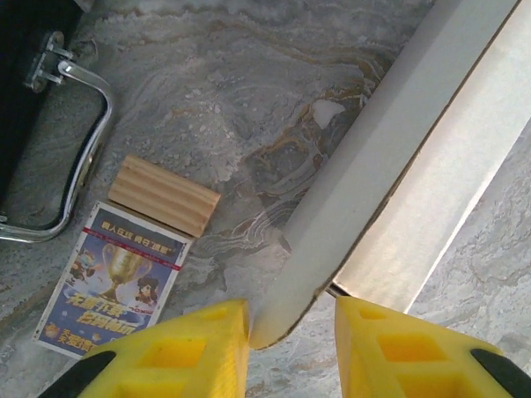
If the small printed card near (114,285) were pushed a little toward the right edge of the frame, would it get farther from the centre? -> no
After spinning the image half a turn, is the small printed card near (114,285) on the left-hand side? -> no
